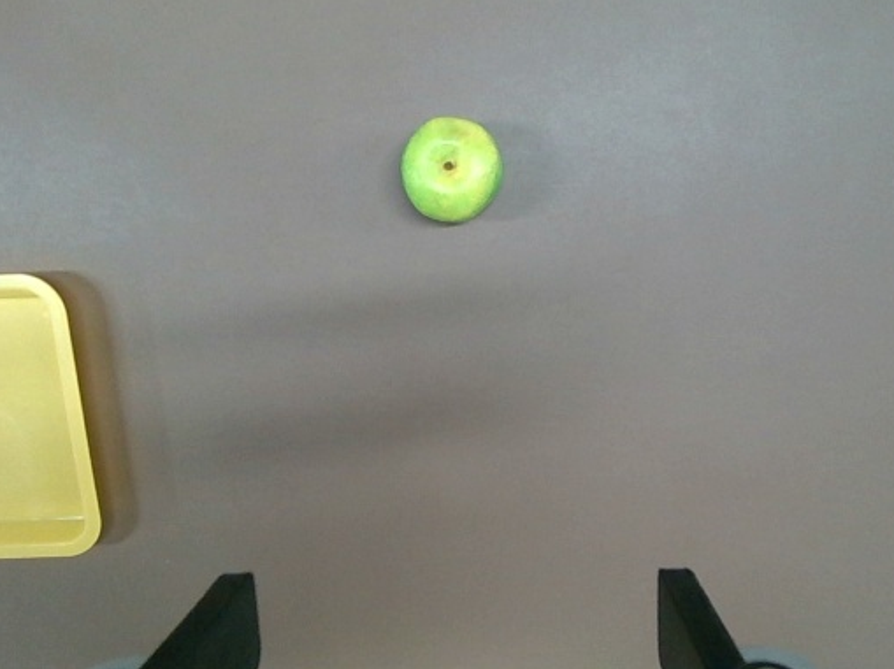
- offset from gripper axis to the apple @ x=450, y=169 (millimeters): 26 left; 144 up
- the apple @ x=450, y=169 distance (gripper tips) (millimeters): 399
